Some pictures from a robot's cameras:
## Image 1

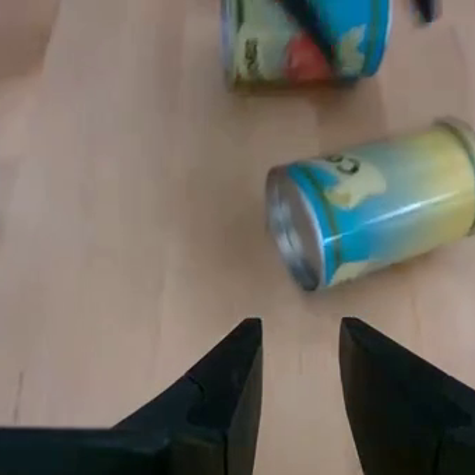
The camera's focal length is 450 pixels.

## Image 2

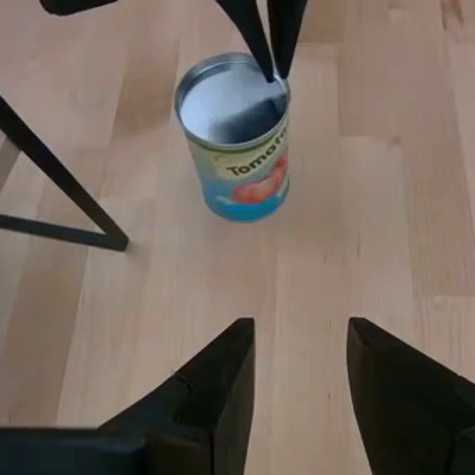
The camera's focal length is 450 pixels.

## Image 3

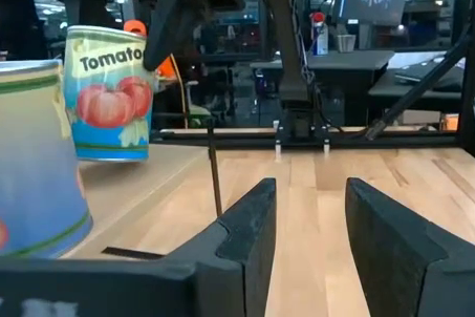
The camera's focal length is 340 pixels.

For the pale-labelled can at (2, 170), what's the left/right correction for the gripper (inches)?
The off-center distance of the pale-labelled can at (2, 170) from the gripper centerline is 5.4 inches to the left.
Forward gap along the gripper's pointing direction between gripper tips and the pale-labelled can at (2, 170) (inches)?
In the pointing direction, the distance still to close between the jaws and the pale-labelled can at (2, 170) is 1.6 inches.
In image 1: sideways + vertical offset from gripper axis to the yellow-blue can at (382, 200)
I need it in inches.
Before approaching the yellow-blue can at (382, 200), the arm must first move 1.9 inches to the right and 0.3 inches up.
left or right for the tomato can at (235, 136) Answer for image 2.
Relative to my fingers, the tomato can at (235, 136) is on my left.
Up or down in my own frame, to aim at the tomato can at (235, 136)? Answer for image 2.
To point right at the tomato can at (235, 136), the image-frame shift for the gripper is up.
